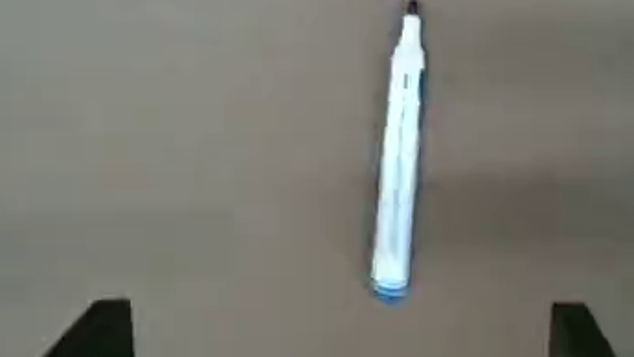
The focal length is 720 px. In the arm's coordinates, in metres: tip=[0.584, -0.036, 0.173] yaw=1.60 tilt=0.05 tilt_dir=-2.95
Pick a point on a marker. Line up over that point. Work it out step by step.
Marker: at (396, 149)
Spot straight below the gripper: (375, 161)
Gap right in the picture ≈ 0.010 m
Gap up in the picture ≈ 0.006 m
Picture right, in the arm's axes = (cos(yaw), sin(yaw)) = (cos(1.60), sin(1.60)) = (-0.029, 1.000)
Picture up, in the arm's axes = (-sin(yaw), cos(yaw)) = (-1.000, -0.029)
Move = gap right × picture right + gap up × picture up = 0.010 × (-0.029, 1.000) + 0.006 × (-1.000, -0.029) = (-0.006, 0.010) m
New position = tip + move = (0.584, -0.036) + (-0.006, 0.010) = (0.578, -0.026) m
Length of the move = √((-0.006)² + 0.010²) = 0.012 m
Already lined up (within 0.02 m)? 0.012 < 0.02, so yes
